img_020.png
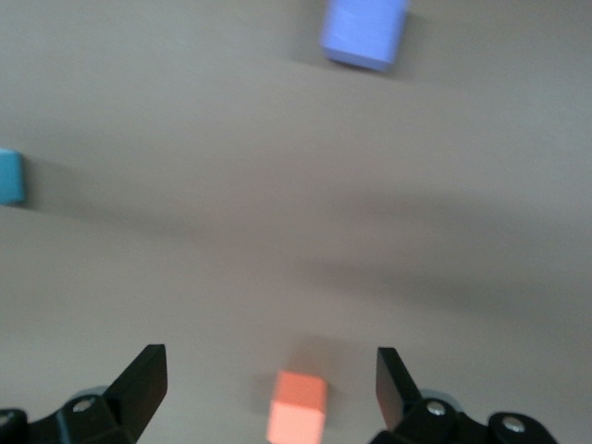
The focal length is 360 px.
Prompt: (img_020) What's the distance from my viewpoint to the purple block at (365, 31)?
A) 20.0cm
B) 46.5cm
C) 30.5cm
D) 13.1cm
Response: C)

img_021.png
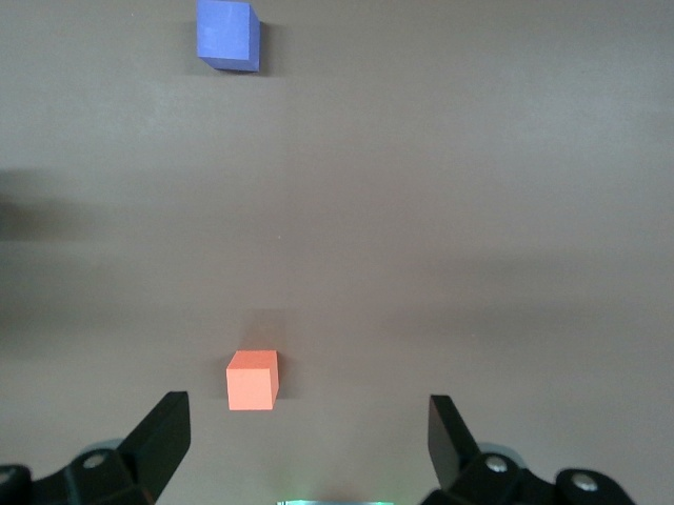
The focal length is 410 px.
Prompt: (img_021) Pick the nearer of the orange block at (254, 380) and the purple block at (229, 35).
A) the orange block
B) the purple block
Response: B)

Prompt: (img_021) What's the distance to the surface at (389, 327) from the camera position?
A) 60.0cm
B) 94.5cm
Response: A)

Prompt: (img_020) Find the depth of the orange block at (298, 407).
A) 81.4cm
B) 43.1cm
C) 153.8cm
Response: B)

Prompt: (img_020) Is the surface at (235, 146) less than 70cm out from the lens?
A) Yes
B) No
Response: A)

